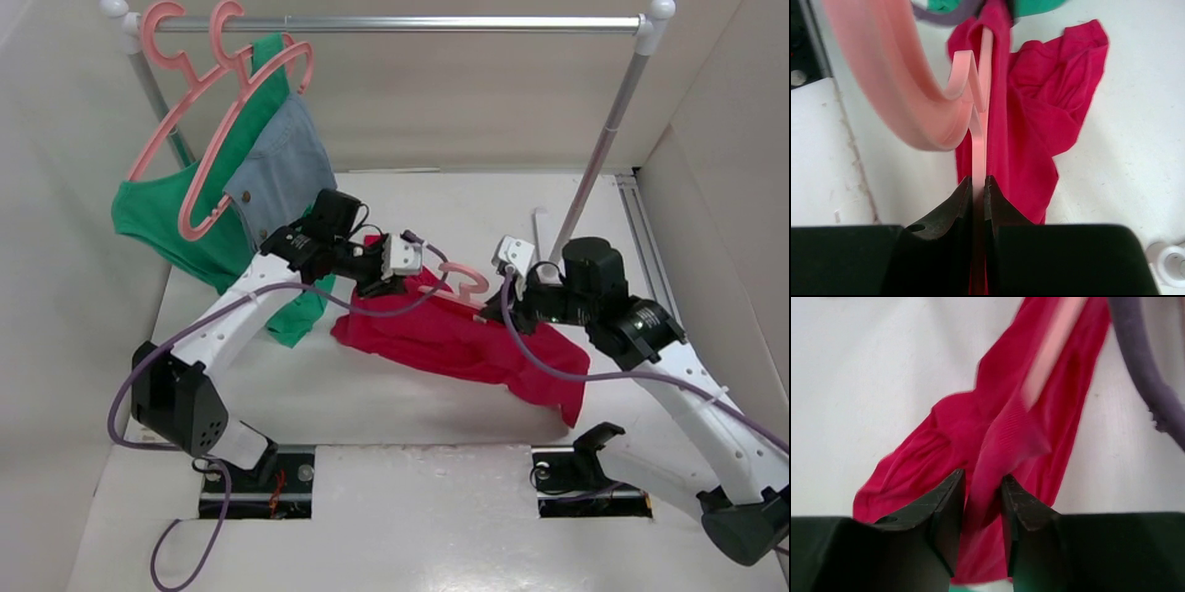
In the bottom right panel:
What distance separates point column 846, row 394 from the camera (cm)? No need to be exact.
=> 41 centimetres
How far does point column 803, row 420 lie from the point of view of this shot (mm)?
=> 428 millimetres
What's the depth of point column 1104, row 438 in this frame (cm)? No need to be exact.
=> 32 centimetres
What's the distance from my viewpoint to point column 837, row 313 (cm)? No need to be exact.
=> 43 centimetres
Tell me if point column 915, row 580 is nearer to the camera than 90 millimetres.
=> yes
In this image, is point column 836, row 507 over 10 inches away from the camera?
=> yes
